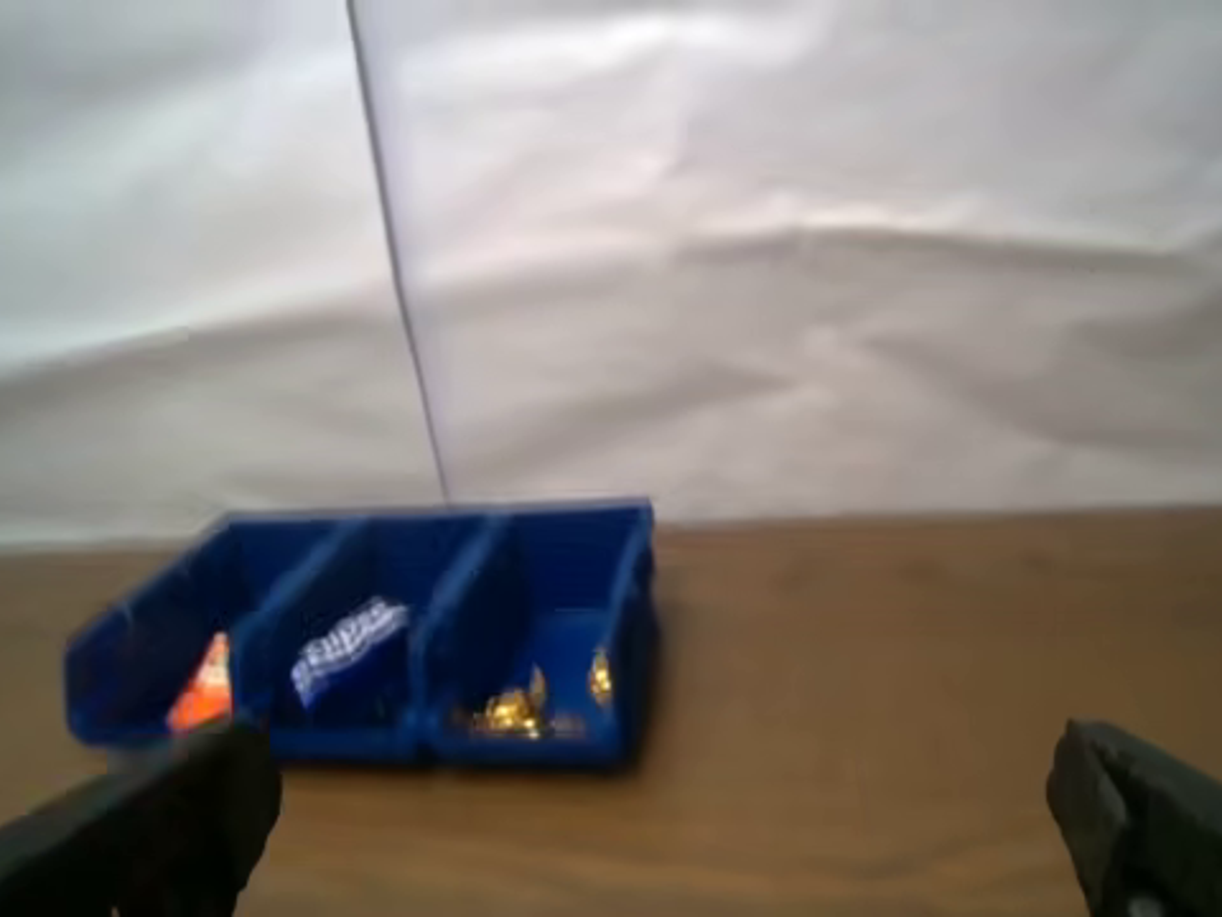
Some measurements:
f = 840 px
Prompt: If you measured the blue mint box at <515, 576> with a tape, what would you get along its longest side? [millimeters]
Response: 309 millimeters.

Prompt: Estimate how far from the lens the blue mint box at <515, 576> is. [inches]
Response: 20.4 inches.

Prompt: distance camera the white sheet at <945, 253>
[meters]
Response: 0.550 meters.

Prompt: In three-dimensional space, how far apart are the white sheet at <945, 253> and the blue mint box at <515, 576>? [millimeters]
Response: 350 millimeters.

